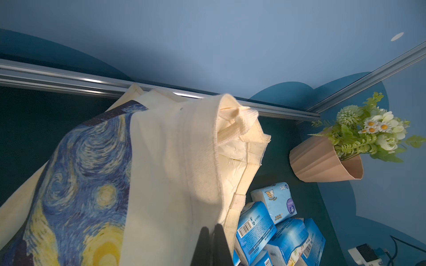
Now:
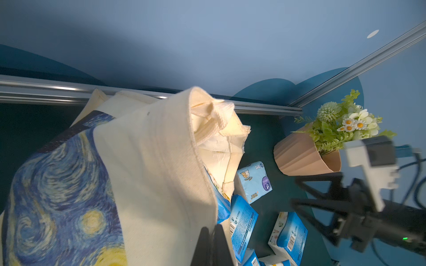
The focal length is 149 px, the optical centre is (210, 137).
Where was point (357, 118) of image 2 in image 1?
[381, 120]
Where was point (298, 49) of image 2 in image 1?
[317, 51]
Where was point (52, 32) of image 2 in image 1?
[101, 32]
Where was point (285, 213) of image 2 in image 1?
[301, 219]
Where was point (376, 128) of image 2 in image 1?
[403, 131]
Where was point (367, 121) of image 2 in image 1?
[392, 123]
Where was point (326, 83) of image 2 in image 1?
[346, 88]
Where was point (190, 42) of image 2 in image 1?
[213, 43]
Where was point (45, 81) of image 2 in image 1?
[88, 75]
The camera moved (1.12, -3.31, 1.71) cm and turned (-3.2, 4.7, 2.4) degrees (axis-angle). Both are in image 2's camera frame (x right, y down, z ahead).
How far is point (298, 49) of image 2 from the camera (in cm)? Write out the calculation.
Same point in image 1: (317, 51)
Lens distortion: small, but non-square pixels can throw off triangulation
Estimated depth ≈ 40.4 cm
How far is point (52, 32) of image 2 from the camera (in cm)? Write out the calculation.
Same point in image 1: (101, 32)
Lens distortion: small, but non-square pixels can throw off triangulation
Estimated depth ≈ 22.1 cm
